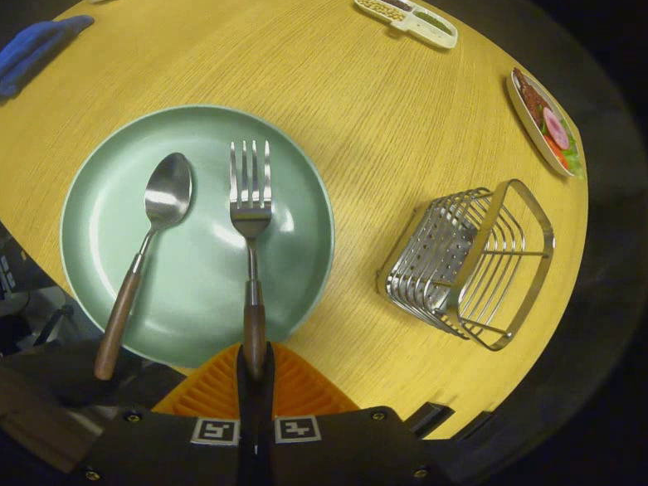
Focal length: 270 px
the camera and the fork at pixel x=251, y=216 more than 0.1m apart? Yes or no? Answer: Yes
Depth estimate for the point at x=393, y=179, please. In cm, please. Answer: 22.1cm
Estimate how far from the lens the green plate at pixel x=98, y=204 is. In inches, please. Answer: 6.1in
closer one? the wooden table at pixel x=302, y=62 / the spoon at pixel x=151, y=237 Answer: The spoon
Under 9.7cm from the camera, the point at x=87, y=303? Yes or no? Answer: No
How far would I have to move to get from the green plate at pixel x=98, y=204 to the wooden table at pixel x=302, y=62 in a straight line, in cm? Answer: 23.6cm
